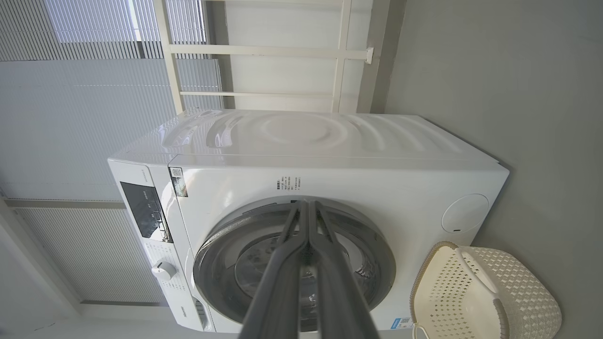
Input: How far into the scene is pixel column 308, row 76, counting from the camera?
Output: Its depth is about 112.6 cm.
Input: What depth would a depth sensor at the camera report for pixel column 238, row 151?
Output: It's roughly 45.3 cm from the lens.
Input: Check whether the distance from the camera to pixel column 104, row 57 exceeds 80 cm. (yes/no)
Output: yes
